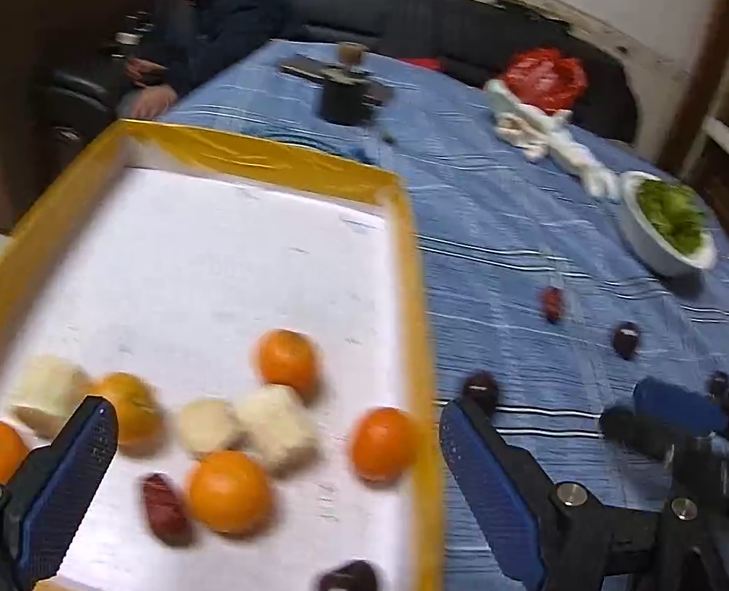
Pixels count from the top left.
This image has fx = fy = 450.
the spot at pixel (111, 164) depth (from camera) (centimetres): 28.6
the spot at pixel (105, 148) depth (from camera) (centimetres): 27.1
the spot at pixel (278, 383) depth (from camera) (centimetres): 20.7
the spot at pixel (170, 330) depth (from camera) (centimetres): 22.9
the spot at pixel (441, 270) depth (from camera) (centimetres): 33.7
